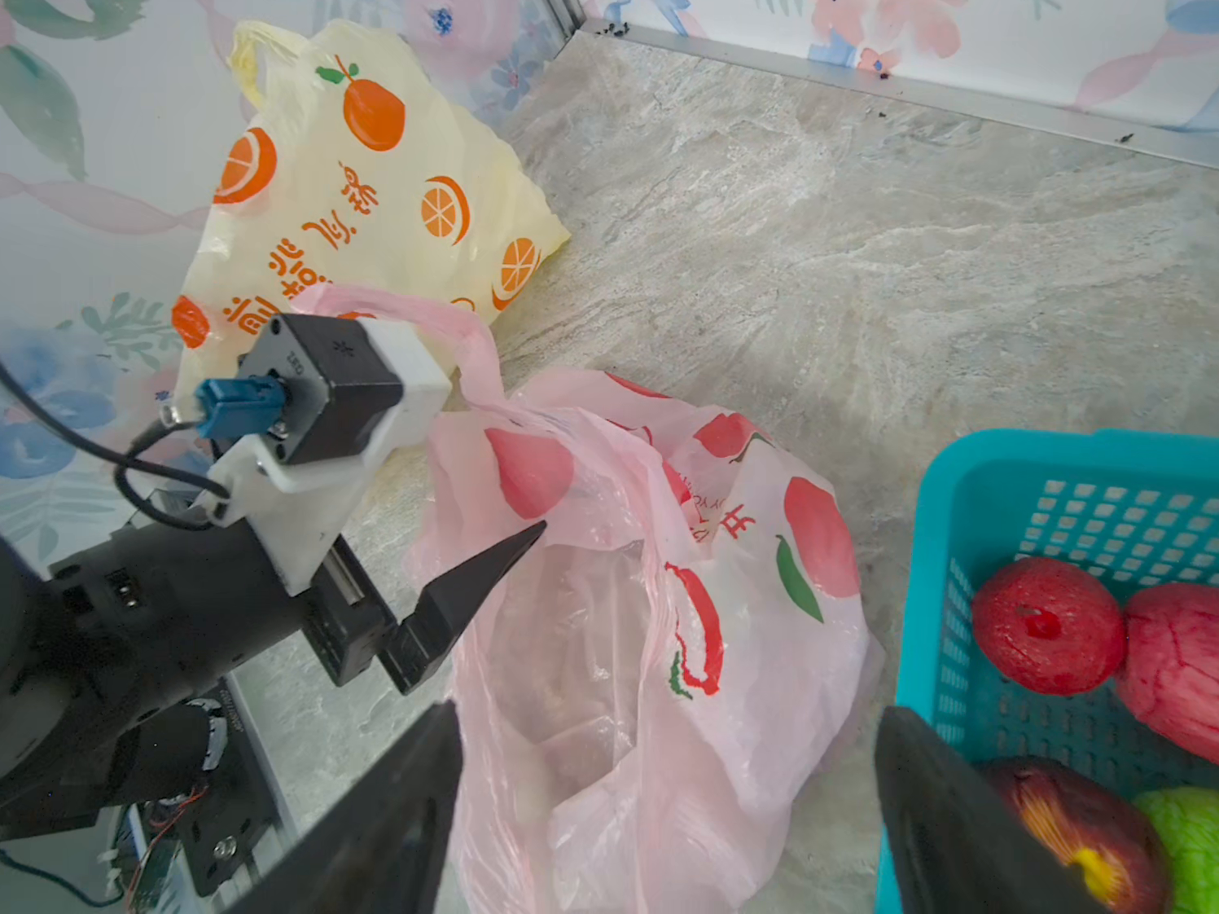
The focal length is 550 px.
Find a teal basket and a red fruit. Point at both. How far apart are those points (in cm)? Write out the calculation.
Teal basket: pixel (1146, 508), depth ≈ 23.4 cm
Red fruit: pixel (1048, 617), depth ≈ 25.3 cm
Difference across the image ≈ 5.7 cm
Depth difference = 25.3 - 23.4 = 1.9 cm
Distance = √(difference across the image² + depth difference²) = √(5.7² + 1.9²) = 6.0 cm
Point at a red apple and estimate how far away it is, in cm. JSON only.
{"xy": [1097, 834], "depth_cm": 20.1}
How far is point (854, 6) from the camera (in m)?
0.458
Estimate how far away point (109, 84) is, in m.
0.468
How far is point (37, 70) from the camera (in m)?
0.438
